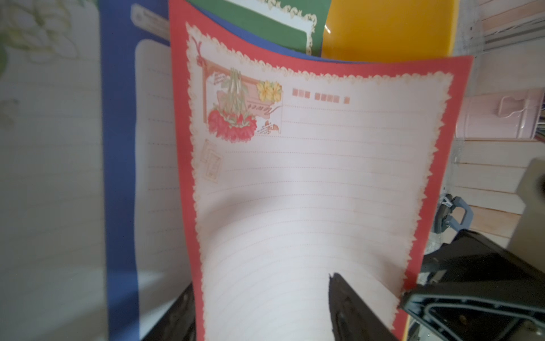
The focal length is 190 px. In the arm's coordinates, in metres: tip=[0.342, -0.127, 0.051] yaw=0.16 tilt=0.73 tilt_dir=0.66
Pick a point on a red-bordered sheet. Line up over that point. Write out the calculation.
Red-bordered sheet: at (309, 177)
Where the gripper would land: (243, 260)
Gap right in the image ≈ 0.045 m
Gap up in the image ≈ 0.044 m
Image right, in the arm's axes = (cos(yaw), sin(yaw)) = (cos(0.16), sin(0.16)) = (0.987, 0.159)
Image up, in the arm's axes = (-sin(yaw), cos(yaw)) = (-0.159, 0.987)
Move = gap right × image right + gap up × image up = 0.045 × (0.987, 0.159) + 0.044 × (-0.159, 0.987) = (0.037, 0.051) m
Target = tip + move = (0.342, -0.127) + (0.037, 0.051) = (0.379, -0.076) m
Length of the move = √(0.037² + 0.051²) = 0.063 m
Lined up already (within 0.02 m)? 0.063 ≥ 0.02, so no
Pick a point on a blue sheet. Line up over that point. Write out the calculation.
Blue sheet: at (118, 147)
Where the gripper would land: (243, 260)
Gap right in the image ≈ -0.053 m
Gap up in the image ≈ 0.063 m
Image right, in the arm's axes = (cos(yaw), sin(yaw)) = (cos(0.16), sin(0.16)) = (0.987, 0.159)
Image up, in the arm's axes = (-sin(yaw), cos(yaw)) = (-0.159, 0.987)
Move = gap right × image right + gap up × image up = -0.053 × (0.987, 0.159) + 0.063 × (-0.159, 0.987) = (-0.062, 0.054) m
Target = tip + move = (0.342, -0.127) + (-0.062, 0.054) = (0.280, -0.073) m
Length of the move = √((-0.062)² + 0.054²) = 0.082 m
Lined up already (within 0.02 m)? 0.082 ≥ 0.02, so no
